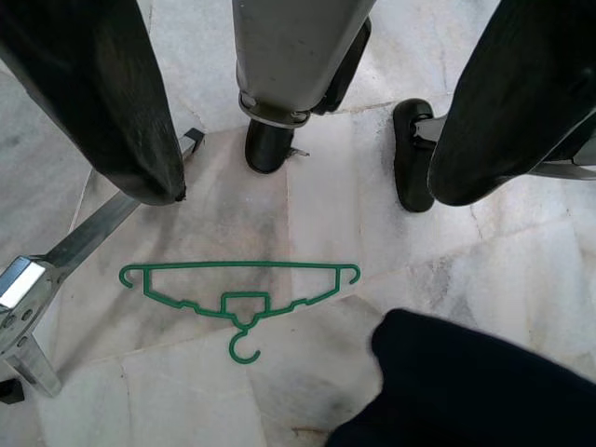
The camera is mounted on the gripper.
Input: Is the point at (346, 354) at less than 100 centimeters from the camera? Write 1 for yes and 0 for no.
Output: 1
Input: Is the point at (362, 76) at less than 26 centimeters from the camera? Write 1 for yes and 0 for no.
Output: 0
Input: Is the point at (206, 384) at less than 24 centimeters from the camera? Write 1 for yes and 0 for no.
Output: 0
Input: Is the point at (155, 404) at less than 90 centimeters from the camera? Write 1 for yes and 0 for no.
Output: 1
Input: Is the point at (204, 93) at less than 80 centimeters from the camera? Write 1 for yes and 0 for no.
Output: 1
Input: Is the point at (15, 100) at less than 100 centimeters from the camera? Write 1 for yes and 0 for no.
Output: 1
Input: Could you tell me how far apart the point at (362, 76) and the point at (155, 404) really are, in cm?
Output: 61.1
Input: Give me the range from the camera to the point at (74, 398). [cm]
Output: 53.6
